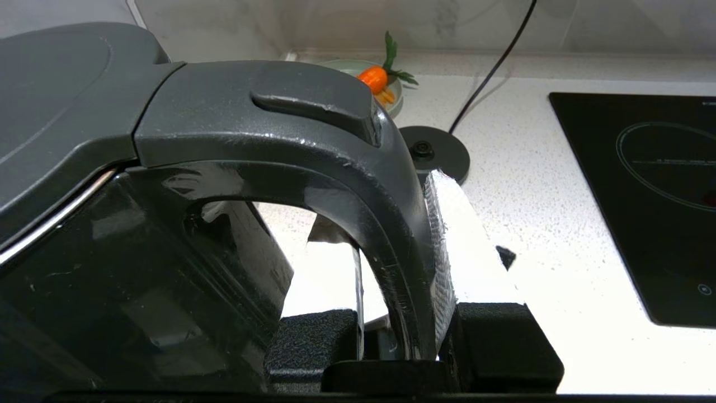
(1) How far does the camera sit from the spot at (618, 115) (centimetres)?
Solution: about 60.8 centimeters
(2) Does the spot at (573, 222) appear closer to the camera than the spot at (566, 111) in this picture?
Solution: yes
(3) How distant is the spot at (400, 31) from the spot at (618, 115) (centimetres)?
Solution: about 39.8 centimeters
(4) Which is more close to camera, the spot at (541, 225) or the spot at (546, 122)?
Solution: the spot at (541, 225)
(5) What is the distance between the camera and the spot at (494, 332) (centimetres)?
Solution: about 7.1 centimeters
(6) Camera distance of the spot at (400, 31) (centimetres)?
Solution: about 65.5 centimeters
